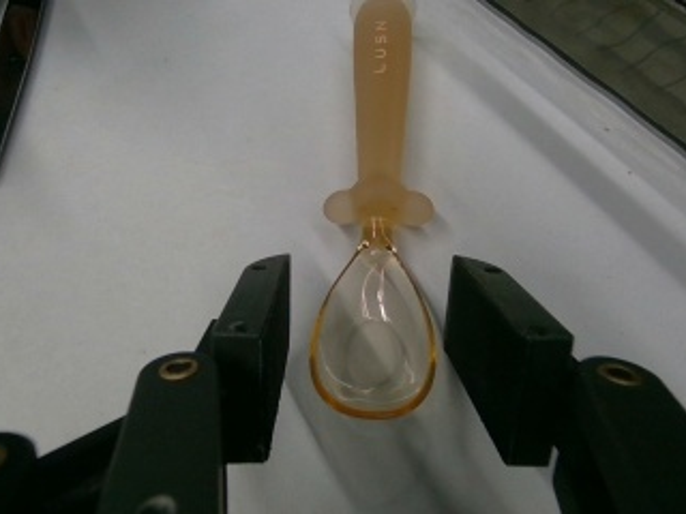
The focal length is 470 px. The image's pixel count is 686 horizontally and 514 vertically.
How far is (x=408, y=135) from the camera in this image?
0.140m

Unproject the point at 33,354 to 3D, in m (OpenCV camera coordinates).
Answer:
(-0.081, 0.026, 0.118)

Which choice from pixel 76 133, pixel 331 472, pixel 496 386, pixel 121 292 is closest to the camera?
pixel 496 386

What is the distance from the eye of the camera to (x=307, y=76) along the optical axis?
0.154 metres

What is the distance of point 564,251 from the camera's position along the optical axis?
120 mm

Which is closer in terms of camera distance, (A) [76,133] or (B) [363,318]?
(B) [363,318]

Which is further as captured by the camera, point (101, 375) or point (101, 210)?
point (101, 210)

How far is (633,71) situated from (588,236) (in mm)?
48

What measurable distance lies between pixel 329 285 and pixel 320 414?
0.032 metres

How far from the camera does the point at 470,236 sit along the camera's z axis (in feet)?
0.406

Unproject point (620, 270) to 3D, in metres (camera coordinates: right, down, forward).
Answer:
(0.068, 0.003, 0.117)

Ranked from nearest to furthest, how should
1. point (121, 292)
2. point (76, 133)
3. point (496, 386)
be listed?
point (496, 386) < point (121, 292) < point (76, 133)

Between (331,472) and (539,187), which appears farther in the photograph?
(539,187)

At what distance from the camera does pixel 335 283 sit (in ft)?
0.386

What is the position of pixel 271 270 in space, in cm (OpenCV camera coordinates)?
(-1.4, 0.3, 8.9)

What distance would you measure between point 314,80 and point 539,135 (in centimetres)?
7.2

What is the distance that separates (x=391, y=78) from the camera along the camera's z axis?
0.135 m

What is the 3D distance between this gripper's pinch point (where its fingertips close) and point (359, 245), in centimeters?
1.4

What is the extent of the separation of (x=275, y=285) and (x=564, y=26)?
0.120 m

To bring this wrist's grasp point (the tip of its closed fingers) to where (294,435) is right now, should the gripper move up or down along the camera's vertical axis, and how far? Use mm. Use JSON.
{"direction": "down", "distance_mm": 34}

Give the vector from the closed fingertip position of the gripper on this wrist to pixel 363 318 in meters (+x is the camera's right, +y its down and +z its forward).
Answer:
(0.001, 0.009, 0.003)

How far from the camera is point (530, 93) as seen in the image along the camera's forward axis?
144mm

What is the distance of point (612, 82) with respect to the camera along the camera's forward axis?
13.6 centimetres

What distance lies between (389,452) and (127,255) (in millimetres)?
87

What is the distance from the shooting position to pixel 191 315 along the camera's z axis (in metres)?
0.119

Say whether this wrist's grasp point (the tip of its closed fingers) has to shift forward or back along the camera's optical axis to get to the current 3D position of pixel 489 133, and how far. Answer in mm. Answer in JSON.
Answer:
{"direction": "forward", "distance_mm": 25}

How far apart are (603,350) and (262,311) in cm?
8.1
